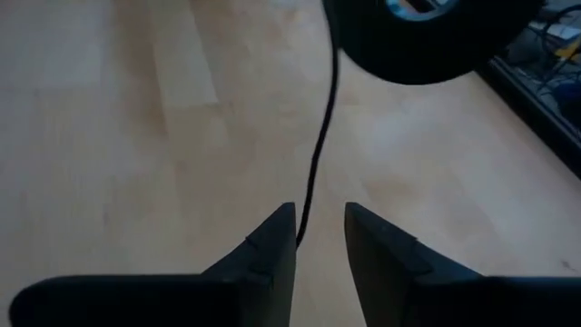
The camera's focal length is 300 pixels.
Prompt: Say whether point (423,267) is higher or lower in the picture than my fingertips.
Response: Lower

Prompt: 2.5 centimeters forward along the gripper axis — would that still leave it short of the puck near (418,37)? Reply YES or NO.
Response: NO

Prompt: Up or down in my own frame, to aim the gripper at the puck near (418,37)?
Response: Up

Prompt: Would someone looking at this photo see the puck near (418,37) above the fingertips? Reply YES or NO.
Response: YES

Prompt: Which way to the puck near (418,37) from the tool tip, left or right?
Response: Right

